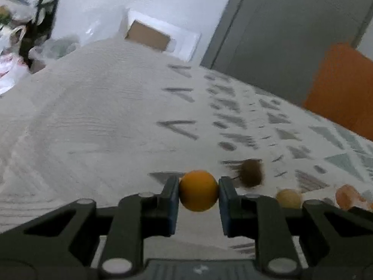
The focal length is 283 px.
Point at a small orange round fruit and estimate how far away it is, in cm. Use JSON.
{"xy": [198, 194], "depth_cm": 13.3}
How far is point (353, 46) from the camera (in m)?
1.661
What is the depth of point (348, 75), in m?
0.760
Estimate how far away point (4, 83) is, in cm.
115.1
